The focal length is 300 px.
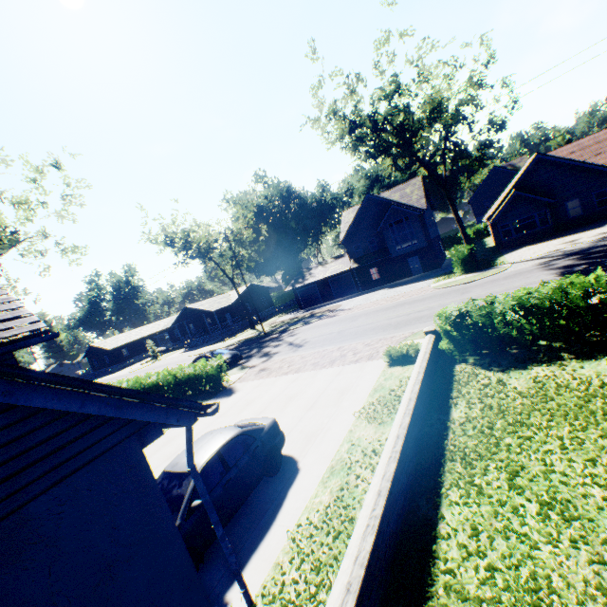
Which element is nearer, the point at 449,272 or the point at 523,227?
the point at 449,272

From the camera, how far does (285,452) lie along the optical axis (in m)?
8.95

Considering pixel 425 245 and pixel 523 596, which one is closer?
pixel 523 596

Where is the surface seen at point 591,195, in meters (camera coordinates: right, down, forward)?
(26.33, -9.85, 27.77)

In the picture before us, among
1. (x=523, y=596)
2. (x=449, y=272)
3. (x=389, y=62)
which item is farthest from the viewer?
(x=449, y=272)

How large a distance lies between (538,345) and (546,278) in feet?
30.0

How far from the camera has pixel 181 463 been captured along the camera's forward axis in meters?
7.09

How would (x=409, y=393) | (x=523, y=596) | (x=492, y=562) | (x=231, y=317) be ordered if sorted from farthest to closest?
(x=231, y=317), (x=409, y=393), (x=492, y=562), (x=523, y=596)

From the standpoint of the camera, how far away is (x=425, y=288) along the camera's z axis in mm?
25797

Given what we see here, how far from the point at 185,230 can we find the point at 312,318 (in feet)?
61.0

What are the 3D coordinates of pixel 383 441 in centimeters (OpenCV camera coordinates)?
(207, 356, 782)

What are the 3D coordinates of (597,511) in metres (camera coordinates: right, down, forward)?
(4.24, 3.00, 4.38)

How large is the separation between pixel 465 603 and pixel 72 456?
5236 millimetres

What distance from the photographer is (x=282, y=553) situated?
5672 mm

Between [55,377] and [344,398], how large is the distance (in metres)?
9.25

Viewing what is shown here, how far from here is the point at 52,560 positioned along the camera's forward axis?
10.3ft

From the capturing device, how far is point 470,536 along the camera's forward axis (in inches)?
185

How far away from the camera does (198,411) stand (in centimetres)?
441

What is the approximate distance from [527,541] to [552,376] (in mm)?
5056

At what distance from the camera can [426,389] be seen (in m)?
8.92

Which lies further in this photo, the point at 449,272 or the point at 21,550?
the point at 449,272

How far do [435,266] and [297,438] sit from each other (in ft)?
103

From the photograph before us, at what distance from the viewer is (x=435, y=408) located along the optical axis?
8.34 m
